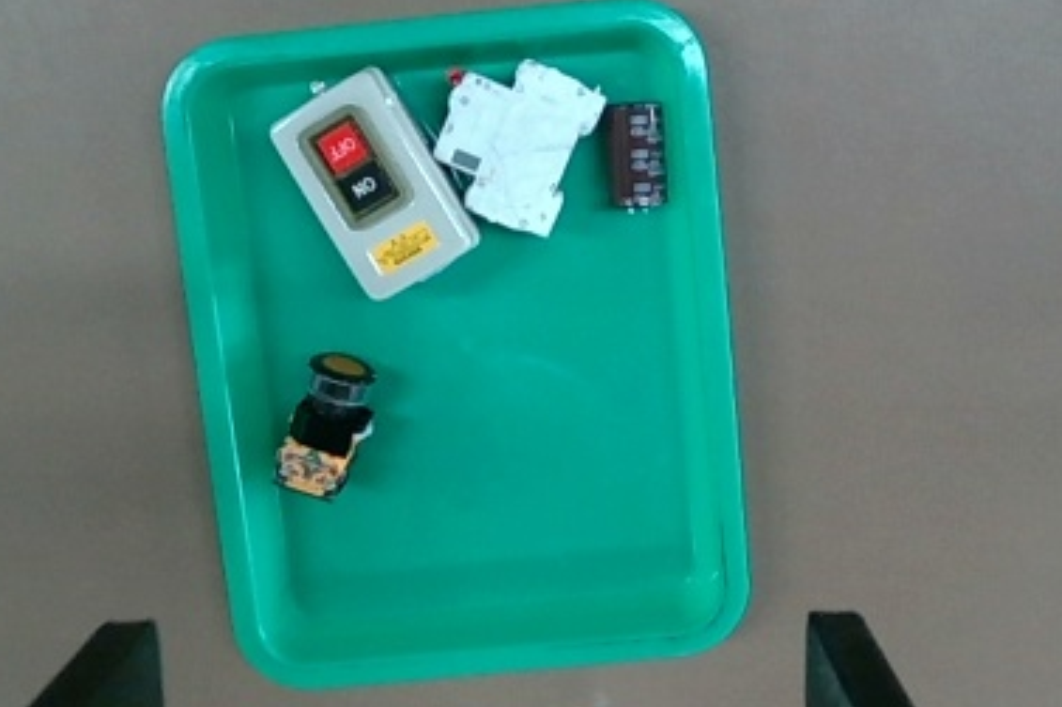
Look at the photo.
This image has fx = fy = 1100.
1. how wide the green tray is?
roughly 25.9 cm
